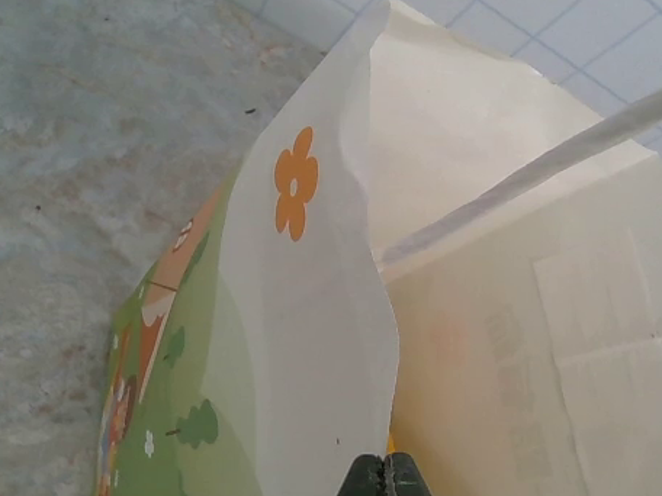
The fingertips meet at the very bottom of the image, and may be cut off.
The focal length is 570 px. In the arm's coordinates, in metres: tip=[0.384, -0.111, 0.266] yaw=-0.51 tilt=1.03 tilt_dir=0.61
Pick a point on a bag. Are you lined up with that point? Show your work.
Bag: at (566, 416)
Going straight down, the gripper lands at: (288, 495)
Gap right in the image ≈ 0.115 m
Gap up in the image ≈ 0.030 m
Image right, in the arm's axes = (cos(yaw), sin(yaw)) = (cos(-0.51), sin(-0.51)) = (0.873, -0.488)
Image up, in the arm's axes = (-sin(yaw), cos(yaw)) = (0.488, 0.873)
Move = gap right × image right + gap up × image up = 0.115 × (0.873, -0.488) + 0.030 × (0.488, 0.873) = (0.115, -0.030) m
Goal = tip + move = (0.384, -0.111) + (0.115, -0.030) = (0.499, -0.141) m
Distance to move = √(0.115² + (-0.030)²) = 0.119 m
Lined up (within 0.02 m)? 0.119 ≥ 0.02, so no
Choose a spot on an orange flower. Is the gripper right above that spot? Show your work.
Orange flower: at (298, 168)
Going straight down, the gripper lands at: (288, 495)
Gap right in the image ≈ -0.010 m
Gap up in the image ≈ 0.070 m
Image right, in the arm's axes = (cos(yaw), sin(yaw)) = (cos(-0.51), sin(-0.51)) = (0.873, -0.488)
Image up, in the arm's axes = (-sin(yaw), cos(yaw)) = (0.488, 0.873)
Move = gap right × image right + gap up × image up = -0.010 × (0.873, -0.488) + 0.070 × (0.488, 0.873) = (0.025, 0.066) m
Goal = tip + move = (0.384, -0.111) + (0.025, 0.066) = (0.409, -0.045) m
Distance to move = √(0.025² + 0.066²) = 0.071 m
Lined up (within 0.02 m)? 0.071 ≥ 0.02, so no
